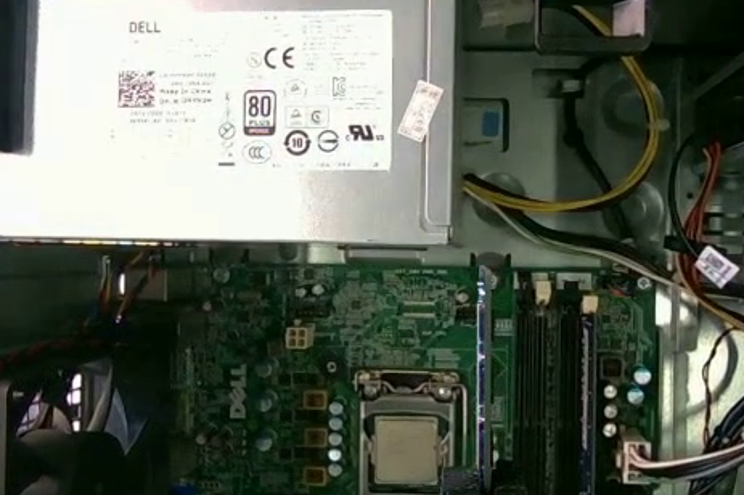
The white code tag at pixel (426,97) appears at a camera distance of 17 cm.
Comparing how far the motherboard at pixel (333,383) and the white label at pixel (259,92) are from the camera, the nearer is the white label.
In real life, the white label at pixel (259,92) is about 8 cm long.
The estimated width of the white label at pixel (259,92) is 4 cm.
